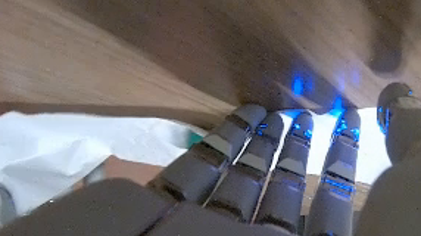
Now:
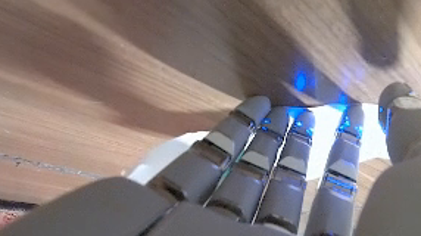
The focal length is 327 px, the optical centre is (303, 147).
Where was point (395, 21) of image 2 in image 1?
[299, 53]
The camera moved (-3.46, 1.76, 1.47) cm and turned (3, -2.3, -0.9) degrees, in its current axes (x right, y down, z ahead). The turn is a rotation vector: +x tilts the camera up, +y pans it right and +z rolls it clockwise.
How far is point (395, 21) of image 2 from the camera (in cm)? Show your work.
Match in image 1: (299, 53)
Lens distortion: small, but non-square pixels can throw off triangulation
Depth ≈ 14.2 cm
